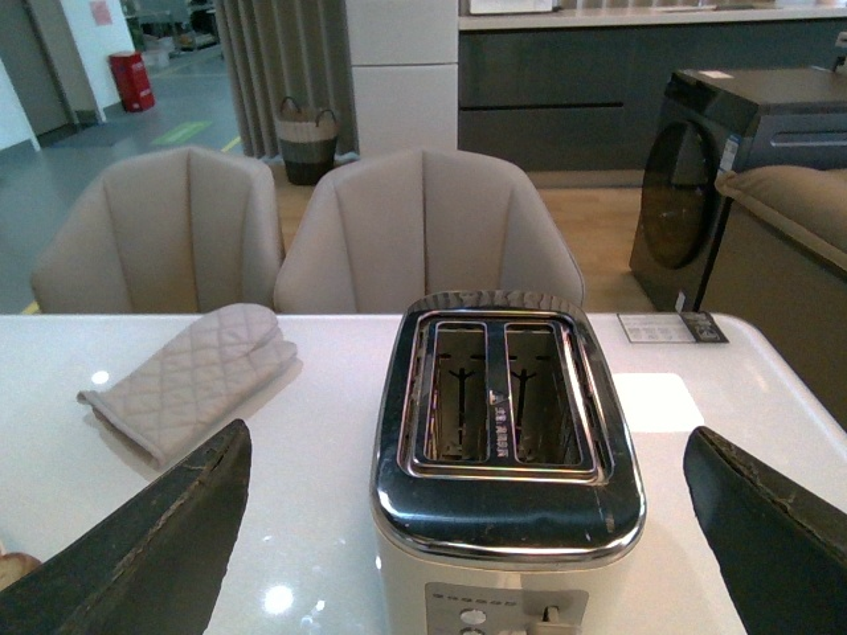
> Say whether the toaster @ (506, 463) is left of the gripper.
no
